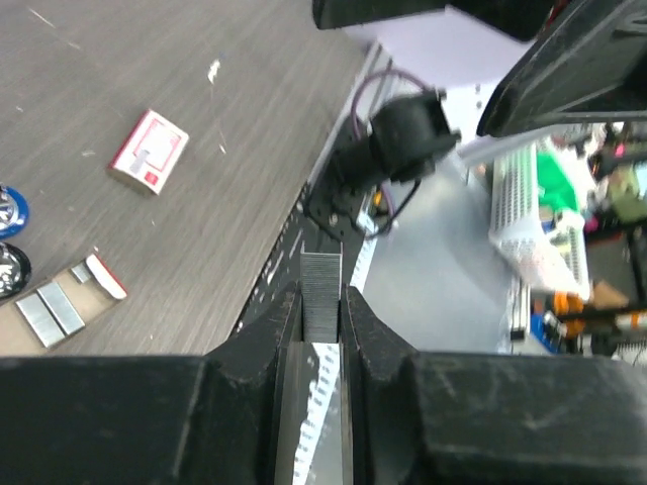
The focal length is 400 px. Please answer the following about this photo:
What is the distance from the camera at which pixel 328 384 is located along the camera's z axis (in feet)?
1.33

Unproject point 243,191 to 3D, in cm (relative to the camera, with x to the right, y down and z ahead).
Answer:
(-8.1, -5.4, 40.2)

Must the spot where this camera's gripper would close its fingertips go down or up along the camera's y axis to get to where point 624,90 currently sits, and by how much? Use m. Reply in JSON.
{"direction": "up", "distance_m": 0.063}

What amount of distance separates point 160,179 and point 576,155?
1256 mm

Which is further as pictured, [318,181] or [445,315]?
[445,315]

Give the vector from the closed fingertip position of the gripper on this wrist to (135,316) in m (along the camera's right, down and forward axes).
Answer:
(-0.140, 0.038, 0.149)

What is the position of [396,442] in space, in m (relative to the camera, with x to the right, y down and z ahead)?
(0.009, 0.023, 0.046)

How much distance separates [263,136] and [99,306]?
0.25 metres

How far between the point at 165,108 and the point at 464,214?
56.0 cm

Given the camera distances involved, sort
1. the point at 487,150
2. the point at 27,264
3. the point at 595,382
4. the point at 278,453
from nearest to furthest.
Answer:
the point at 595,382 < the point at 278,453 < the point at 27,264 < the point at 487,150

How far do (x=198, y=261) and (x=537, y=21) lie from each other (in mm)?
293

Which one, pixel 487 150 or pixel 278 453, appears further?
pixel 487 150

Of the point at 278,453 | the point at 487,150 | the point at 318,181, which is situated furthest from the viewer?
the point at 487,150

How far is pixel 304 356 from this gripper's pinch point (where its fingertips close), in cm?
26.2

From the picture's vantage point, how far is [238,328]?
0.35 metres

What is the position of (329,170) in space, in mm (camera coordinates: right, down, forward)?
(7, -91, 488)

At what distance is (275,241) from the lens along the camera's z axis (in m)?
0.42

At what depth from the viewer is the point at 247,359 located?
76 millimetres

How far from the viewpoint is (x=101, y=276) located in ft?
0.92

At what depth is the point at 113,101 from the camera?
332 mm

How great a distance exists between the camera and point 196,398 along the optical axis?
1.40 inches

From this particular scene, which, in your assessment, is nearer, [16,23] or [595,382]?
[595,382]

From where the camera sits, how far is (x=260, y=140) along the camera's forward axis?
43.6 cm

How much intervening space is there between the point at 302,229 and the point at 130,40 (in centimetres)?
24.4

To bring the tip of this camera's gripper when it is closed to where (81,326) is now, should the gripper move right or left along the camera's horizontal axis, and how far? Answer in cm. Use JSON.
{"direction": "left", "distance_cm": 16.3}

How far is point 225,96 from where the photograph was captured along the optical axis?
1.375 feet

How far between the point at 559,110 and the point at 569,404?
0.313 ft
